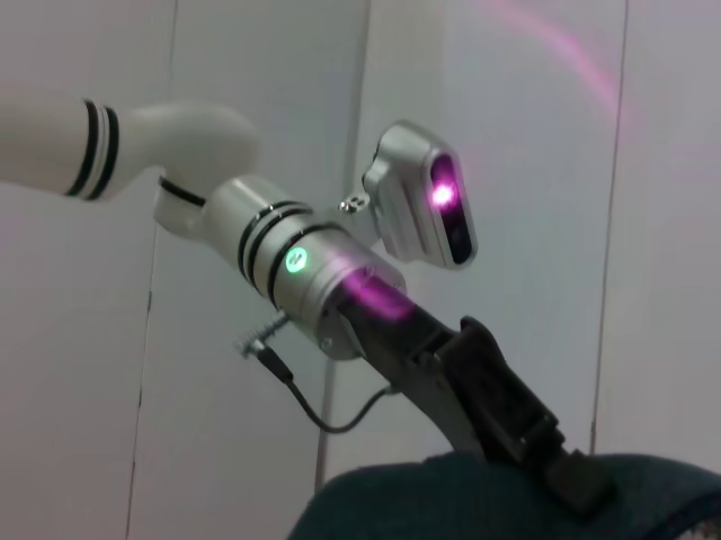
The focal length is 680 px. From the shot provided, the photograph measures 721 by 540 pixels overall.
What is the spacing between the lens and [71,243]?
1196 millimetres

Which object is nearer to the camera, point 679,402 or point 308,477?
point 679,402

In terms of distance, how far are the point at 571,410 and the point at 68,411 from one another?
0.923 metres

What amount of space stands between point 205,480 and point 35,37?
83.8 centimetres

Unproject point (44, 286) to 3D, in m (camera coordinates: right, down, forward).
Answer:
(-0.558, 0.025, 1.186)

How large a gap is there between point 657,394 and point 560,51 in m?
0.352

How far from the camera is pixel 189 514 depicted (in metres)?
1.248

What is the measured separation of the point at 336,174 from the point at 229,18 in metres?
0.351

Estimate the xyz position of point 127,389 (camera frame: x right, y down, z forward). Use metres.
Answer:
(-0.430, 0.211, 1.229)

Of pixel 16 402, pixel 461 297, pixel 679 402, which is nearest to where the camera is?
pixel 679 402

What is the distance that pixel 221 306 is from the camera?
126.8cm

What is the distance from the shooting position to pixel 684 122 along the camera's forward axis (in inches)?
21.01

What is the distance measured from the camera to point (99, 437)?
1.217 metres

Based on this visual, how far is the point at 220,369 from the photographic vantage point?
1.263 m

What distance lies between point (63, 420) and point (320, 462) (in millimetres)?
457

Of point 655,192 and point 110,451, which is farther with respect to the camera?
point 110,451

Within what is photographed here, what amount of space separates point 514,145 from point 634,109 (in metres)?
0.181

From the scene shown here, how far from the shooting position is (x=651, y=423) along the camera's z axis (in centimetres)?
54.3

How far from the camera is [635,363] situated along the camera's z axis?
1.846 feet

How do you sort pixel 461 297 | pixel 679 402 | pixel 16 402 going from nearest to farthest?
1. pixel 679 402
2. pixel 461 297
3. pixel 16 402

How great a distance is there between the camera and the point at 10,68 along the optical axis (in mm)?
1175

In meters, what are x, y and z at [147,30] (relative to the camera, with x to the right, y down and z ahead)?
(-0.401, -0.438, 1.248)

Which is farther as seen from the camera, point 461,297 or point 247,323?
point 247,323
